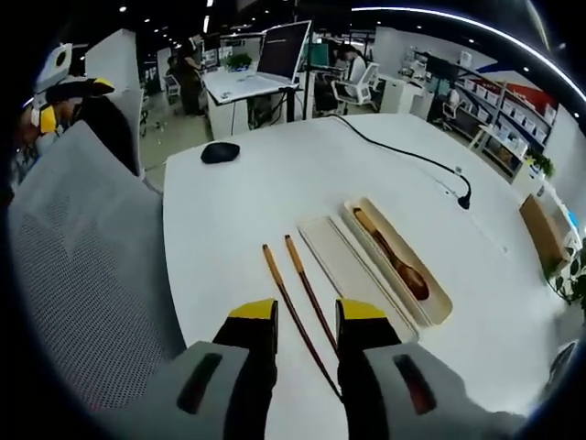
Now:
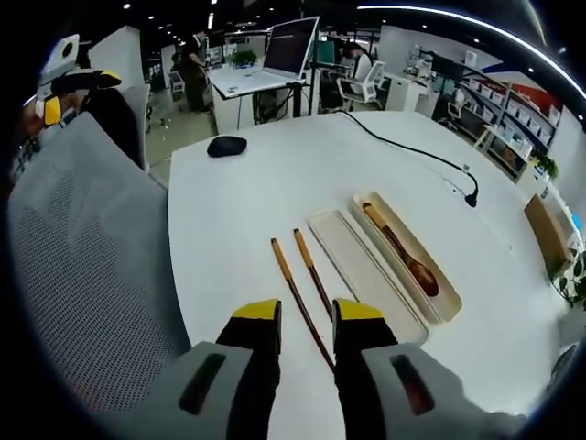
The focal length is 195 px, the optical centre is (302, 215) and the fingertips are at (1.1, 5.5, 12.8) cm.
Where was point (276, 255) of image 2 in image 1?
[267, 261]
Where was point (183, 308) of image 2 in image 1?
[179, 312]
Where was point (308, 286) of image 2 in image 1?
[299, 291]
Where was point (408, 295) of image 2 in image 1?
[398, 299]
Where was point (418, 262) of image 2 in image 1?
[408, 266]
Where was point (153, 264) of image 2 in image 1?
[148, 268]
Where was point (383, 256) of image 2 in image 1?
[372, 260]
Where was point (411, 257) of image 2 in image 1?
[401, 261]
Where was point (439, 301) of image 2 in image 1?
[429, 304]
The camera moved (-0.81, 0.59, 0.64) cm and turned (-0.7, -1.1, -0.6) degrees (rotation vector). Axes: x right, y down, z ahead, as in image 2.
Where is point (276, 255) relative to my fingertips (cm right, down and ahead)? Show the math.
Same point in image 1: (267, 261)
Lens distortion: small
Corrected for the turn = (267, 261) rotated by (0.7, 1.1, 0.6) degrees = (270, 258)
Parallax in x = 270 − 276 = -6 px, too small to triangulate
Depth ≈ 25.9 cm
Right of the camera ≈ -3.6 cm
Down from the camera ≈ 5.4 cm
Offset = (right, down, depth) − fingertips = (-3.6, 5.4, 25.9) − (1.1, 5.5, 12.8) = (-4.7, -0.1, 13.1) cm
Between the fingers? no
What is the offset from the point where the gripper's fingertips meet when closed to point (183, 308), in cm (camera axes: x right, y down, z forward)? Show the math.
Same point in image 1: (179, 312)
Lens distortion: too large to triangulate
Depth ≈ 19.7 cm
Right of the camera ≈ -15.5 cm
Down from the camera ≈ 12.1 cm
Offset = (right, down, depth) − fingertips = (-15.5, 12.1, 19.7) − (1.1, 5.5, 12.8) = (-16.6, 6.6, 6.9) cm
Between the fingers? no
